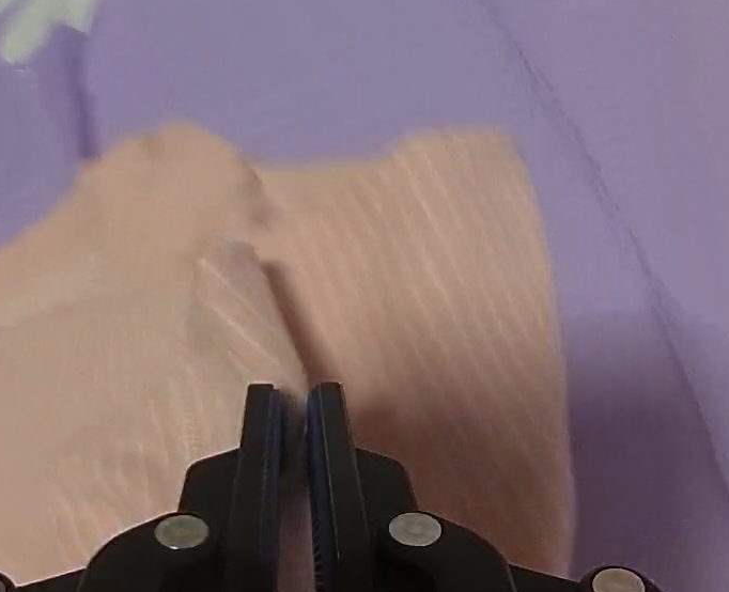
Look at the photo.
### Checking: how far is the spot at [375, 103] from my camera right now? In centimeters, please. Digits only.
21.3

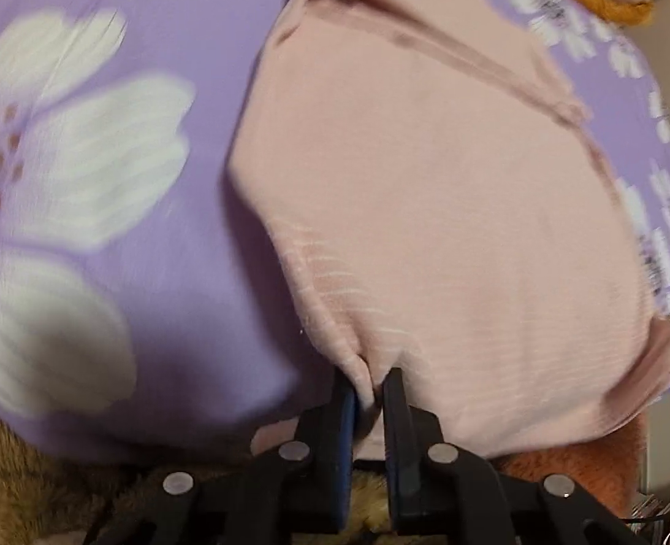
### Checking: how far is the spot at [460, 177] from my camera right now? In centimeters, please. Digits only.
19.7

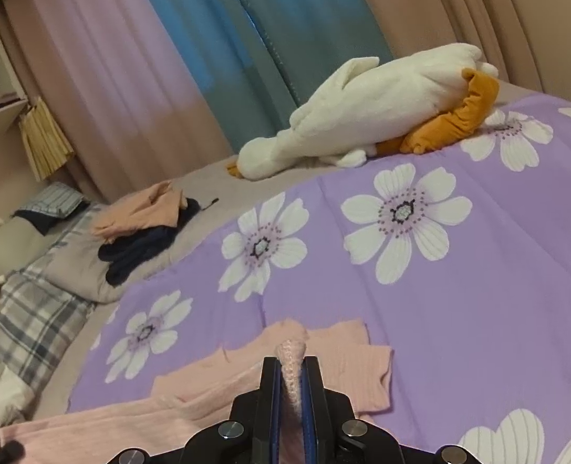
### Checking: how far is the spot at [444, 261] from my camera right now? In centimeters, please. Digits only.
40.7

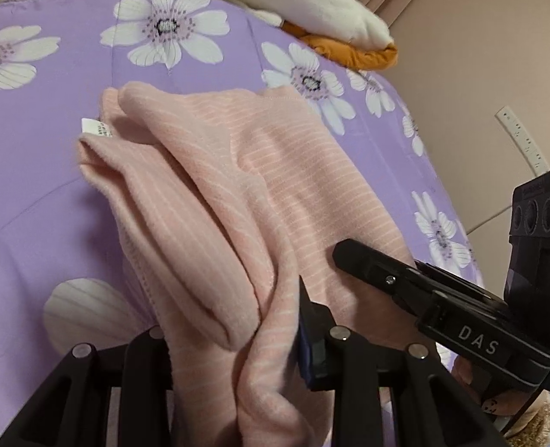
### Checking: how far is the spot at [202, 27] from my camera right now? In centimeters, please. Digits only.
36.7

